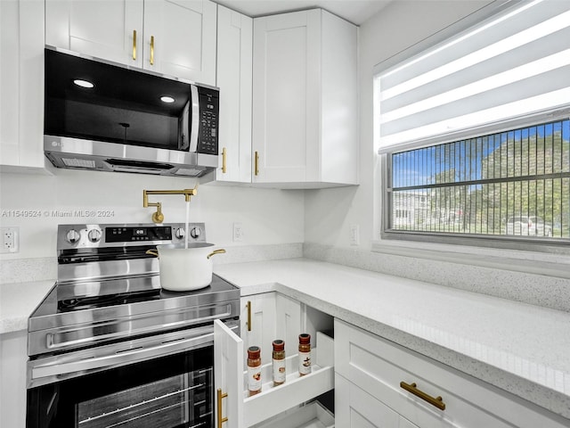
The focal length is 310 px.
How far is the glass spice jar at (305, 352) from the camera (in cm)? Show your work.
Endpoints: (304, 333), (305, 375)
Real size ≈ 16.3 cm
Size in pixels = √((305 − 304)² + (375 − 333)²) = 42 px
Distance from the camera = focal length × real size ÷ size in pixels = 310 × 16.3 ÷ 42 = 120.3 cm
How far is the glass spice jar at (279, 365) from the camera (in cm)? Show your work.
Endpoints: (278, 339), (279, 385)
Real size ≈ 16.9 cm
Size in pixels = √((279 − 278)² + (385 − 339)²) = 46 px
Distance from the camera = focal length × real size ÷ size in pixels = 310 × 16.9 ÷ 46 = 113.9 cm
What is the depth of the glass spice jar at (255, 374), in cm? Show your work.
Endpoints: (254, 345), (254, 394)
Real size ≈ 17.2 cm
Size in pixels = 394 − 345 = 49 px
Distance from the camera = focal length × real size ÷ size in pixels = 310 × 17.2 ÷ 49 = 108.8 cm
